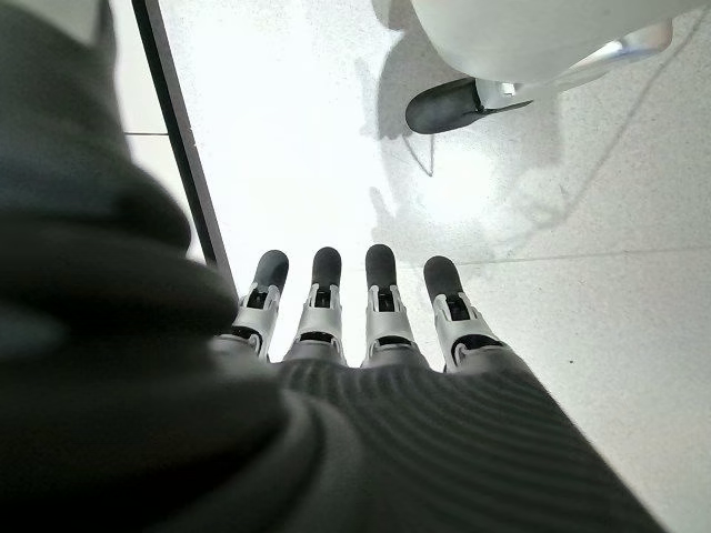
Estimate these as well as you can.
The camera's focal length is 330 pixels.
Question: What distance is there between the surface at 301,212 and the surface at 149,147 in centimetres? Digits only.
Answer: 26.2

Question: depth of the surface at 618,299
(Unit: centimetres) Digits only.
Answer: 51.7

Question: Depth check: is the surface at 646,205 in front of the surface at 658,465 from the camera's point of view?
Answer: yes

